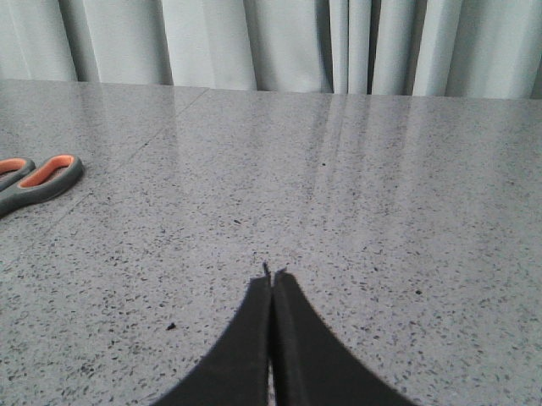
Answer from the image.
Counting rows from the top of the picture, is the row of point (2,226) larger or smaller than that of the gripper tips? The row number is smaller for point (2,226).
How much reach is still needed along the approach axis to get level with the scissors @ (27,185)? 20.8 centimeters in the pointing direction.
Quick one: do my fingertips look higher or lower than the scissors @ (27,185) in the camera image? The fingertips are lower in the camera image.
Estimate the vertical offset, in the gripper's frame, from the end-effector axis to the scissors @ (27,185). Move 3.6 centimeters down.
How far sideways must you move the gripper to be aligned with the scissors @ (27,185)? Around 18.8 centimeters to the left.
